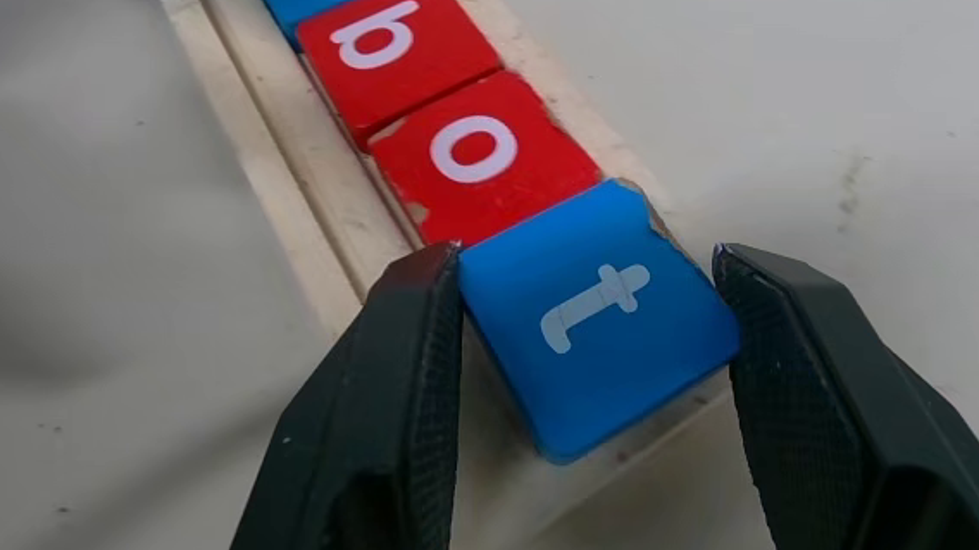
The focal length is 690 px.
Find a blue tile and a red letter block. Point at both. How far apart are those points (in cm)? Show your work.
Blue tile: at (598, 323), depth ≈ 9.5 cm
Red letter block: at (476, 161), depth ≈ 11.7 cm
Offset across the image ≈ 3.0 cm
Depth offset = 11.7 - 9.5 = 2.2 cm
Straight-line distance = √(offset across the image² + depth offset²) = √(3.0² + 2.2²) = 3.7 cm
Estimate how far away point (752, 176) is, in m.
0.125
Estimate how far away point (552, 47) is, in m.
0.142
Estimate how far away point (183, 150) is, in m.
0.133
